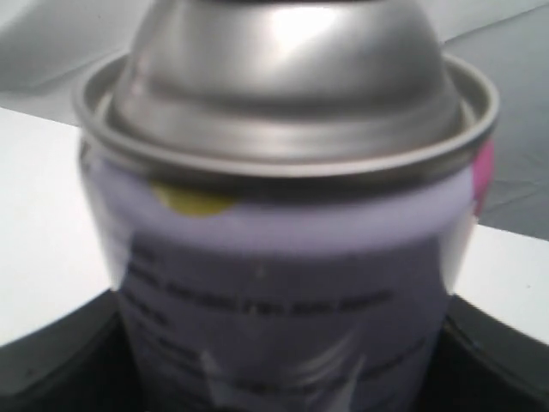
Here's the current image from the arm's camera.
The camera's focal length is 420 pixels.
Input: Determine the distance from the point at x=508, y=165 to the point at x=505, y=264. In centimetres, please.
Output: approximately 34.5 centimetres
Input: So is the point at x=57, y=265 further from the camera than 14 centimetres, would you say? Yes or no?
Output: yes
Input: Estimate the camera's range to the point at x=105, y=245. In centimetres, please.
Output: approximately 35.2 centimetres
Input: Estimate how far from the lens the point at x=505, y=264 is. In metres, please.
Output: approximately 0.294 metres
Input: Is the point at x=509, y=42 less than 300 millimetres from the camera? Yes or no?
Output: no
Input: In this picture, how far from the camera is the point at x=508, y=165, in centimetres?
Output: approximately 58.7 centimetres
